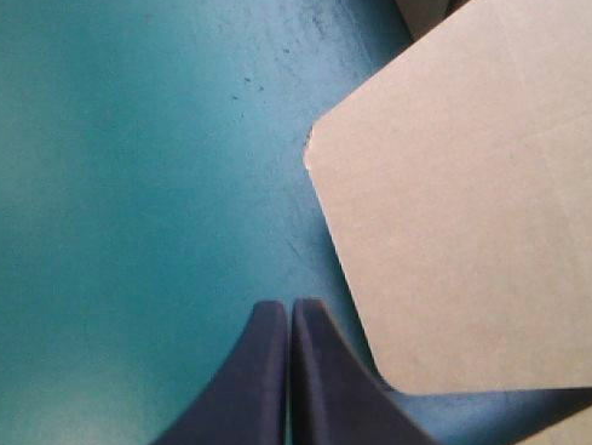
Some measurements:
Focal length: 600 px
(1) Along the viewing direction, how far away is pixel [178, 124] (inches)? No need to be exact.
Solution: 14 inches
(2) What depth does the camera see pixel [243, 238] at (inches)? No need to be exact.
Solution: 13 inches
(3) What depth does the camera see pixel [24, 164] at (inches)? No need to be exact.
Solution: 14 inches
